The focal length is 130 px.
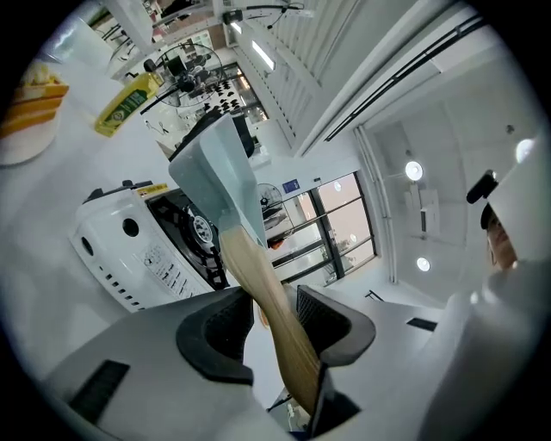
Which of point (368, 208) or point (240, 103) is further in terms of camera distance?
point (368, 208)

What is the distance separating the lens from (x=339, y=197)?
4.12 metres

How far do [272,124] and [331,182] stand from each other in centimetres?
258.4

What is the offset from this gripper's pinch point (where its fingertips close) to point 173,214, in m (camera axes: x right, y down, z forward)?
(-0.184, -0.063, 0.081)

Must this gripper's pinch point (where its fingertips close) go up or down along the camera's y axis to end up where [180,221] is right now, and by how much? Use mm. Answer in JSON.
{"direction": "up", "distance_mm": 51}

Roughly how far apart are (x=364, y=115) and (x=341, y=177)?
197.7 centimetres

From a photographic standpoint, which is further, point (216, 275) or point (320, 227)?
point (320, 227)

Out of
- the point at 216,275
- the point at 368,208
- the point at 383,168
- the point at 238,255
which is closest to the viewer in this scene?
the point at 238,255

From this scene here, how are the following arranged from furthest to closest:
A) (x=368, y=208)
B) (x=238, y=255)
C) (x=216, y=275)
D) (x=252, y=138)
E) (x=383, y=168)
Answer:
(x=368, y=208) → (x=383, y=168) → (x=252, y=138) → (x=216, y=275) → (x=238, y=255)

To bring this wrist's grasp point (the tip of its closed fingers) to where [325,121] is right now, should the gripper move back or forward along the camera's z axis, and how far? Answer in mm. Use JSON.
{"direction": "forward", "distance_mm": 1802}

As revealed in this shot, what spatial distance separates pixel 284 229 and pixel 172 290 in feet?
12.84

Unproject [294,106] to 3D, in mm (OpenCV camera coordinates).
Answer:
(485, -2848, 2596)

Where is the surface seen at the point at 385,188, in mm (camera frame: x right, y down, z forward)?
(3783, -1121, 3621)

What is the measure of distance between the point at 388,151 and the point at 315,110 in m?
3.50

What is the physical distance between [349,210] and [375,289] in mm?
3625

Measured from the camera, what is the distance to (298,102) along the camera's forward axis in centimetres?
237.1

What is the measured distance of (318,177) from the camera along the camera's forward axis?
12.246 feet

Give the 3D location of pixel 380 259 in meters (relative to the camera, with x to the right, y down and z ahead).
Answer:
(4.343, 1.609, 4.363)

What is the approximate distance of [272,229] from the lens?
12.987ft

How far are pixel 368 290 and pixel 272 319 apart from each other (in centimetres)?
665.8

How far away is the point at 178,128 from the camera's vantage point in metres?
2.61

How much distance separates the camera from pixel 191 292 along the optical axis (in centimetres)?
15.9

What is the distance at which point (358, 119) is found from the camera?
2735 mm

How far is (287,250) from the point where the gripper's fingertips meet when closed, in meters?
4.20

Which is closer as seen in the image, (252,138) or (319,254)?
(252,138)

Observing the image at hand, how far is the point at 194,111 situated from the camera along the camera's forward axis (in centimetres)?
302.8

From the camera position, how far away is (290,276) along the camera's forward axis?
4.34 m
